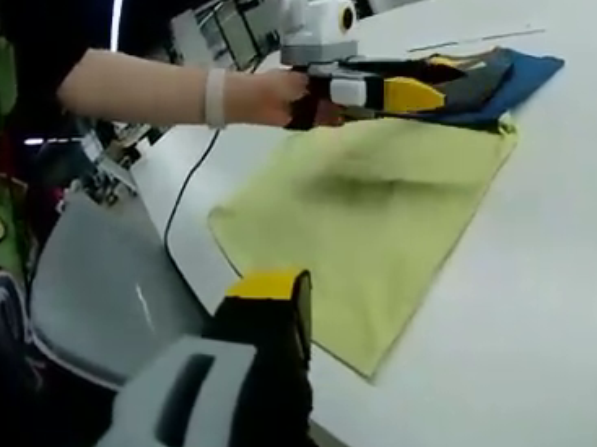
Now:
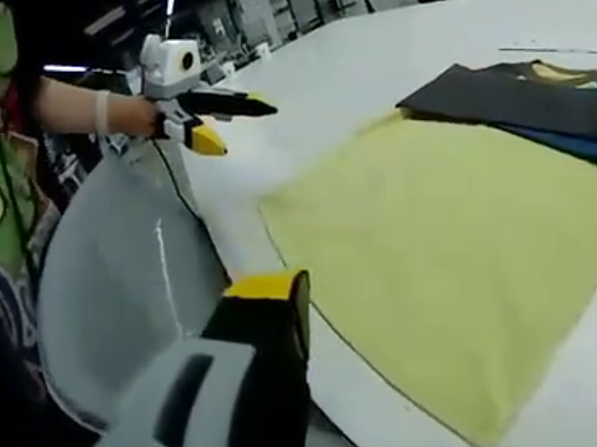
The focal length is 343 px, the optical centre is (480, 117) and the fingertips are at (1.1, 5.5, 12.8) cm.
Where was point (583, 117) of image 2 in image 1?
[464, 93]
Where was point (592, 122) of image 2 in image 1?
[472, 95]
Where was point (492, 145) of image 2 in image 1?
[386, 131]
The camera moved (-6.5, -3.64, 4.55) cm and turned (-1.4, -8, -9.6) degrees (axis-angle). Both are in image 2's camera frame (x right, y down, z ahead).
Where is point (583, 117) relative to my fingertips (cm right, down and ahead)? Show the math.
In image 1: (464, 93)
Lens distortion: small
With the camera's turn undone = (464, 93) rotated by (1.4, 8, 9.6) degrees = (517, 86)
Parallax in x = 517 - 583 = -66 px
Pixels from centre = 517 - 480 = 37 px
Depth = (focal length * move right - pixels from centre * move ahead) / parallax = (343 * (-6.5) - 37 * 4.55) / (-66) = (-2229.5 - 168.35) / (-66) = -2397.85 / (-66) = 36.3 cm
Right of the camera ≈ 11.2 cm
Down from the camera ≈ 0.0 cm
Offset = (right, down, depth) - fingertips = (11.2, 0.0, 36.3) - (1.1, 5.5, 12.8) = (10.1, -5.5, 23.5) cm
Between the fingers? no
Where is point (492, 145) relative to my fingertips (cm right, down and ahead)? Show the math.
In image 1: (386, 131)
Lens distortion: small
With the camera's turn undone = (386, 131) rotated by (1.4, 8, 9.6) degrees = (435, 111)
Parallax in x = 435 - 492 = -57 px
Pixels from centre = 435 - 480 = -45 px
Depth = (focal length * move right - pixels from centre * move ahead) / parallax = (343 * (-6.5) - (-45) * 4.55) / (-57) = (-2229.5 - (-204.75)) / (-57) = -2024.75 / (-57) = 35.5 cm
Right of the camera = (x - centre x) * depth / focal length = (492 - 480) * 35.5 / 343 = 1.2 cm
Down from the camera = (y - centre y) * depth / focal length = (145 - 117) * 35.5 / 343 = 2.9 cm
Offset = (right, down, depth) - fingertips = (1.2, 2.9, 35.5) - (1.1, 5.5, 12.8) = (0.1, -2.6, 22.7) cm
Between the fingers? no
